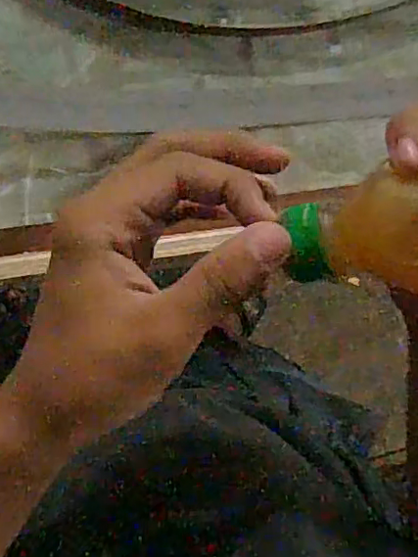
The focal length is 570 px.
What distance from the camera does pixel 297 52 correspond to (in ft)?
1.707

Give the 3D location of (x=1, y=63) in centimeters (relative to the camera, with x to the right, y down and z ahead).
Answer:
(-17.8, -18.5, 47.7)

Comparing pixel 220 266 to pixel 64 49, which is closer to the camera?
pixel 220 266

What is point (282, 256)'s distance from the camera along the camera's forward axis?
215 mm

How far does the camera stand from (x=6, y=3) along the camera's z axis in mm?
478

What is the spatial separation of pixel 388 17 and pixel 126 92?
0.267 metres

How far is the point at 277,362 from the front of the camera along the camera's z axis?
26.7 cm

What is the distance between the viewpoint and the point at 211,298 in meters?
0.211

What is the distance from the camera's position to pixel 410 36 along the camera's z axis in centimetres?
54.5

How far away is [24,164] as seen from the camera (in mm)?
482

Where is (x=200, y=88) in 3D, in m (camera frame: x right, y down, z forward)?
(-0.008, -0.171, 0.502)

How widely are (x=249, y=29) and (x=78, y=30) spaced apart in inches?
6.04

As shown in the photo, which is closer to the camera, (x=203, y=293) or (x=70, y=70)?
(x=203, y=293)

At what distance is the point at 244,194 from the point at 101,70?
1.056ft

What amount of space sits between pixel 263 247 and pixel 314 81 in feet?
1.203

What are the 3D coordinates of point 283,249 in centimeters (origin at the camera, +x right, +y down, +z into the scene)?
(2.8, -1.1, 21.4)

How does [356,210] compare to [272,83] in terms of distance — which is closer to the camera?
[356,210]

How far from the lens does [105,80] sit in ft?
1.594

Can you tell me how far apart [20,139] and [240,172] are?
1.066ft

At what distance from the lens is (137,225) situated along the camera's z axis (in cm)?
21.6

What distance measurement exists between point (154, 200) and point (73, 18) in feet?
1.128
